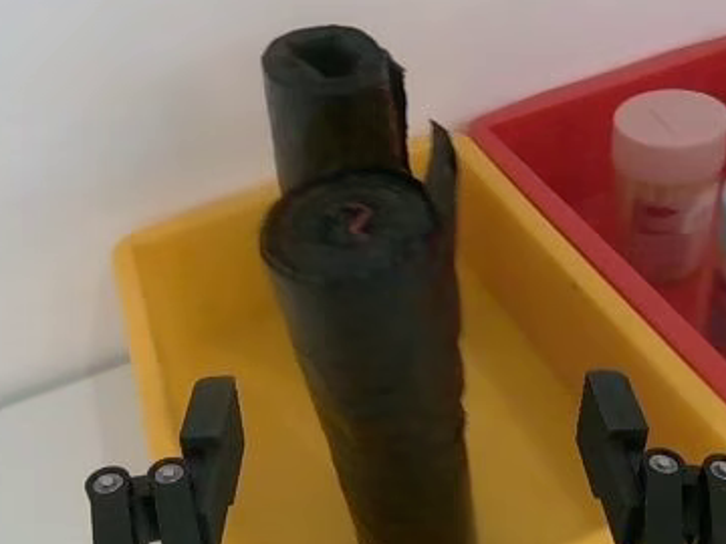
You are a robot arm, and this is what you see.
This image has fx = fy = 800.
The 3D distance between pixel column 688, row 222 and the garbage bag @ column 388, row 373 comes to 0.228 m.
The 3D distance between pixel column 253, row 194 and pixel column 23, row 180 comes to 0.100 m.
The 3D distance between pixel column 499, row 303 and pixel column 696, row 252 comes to 0.097 m.
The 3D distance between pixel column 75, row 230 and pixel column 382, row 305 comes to 0.223 m.
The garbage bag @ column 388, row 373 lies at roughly 0.195 m from the camera.
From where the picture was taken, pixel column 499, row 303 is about 0.398 m away.
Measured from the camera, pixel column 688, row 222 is 0.365 m away.
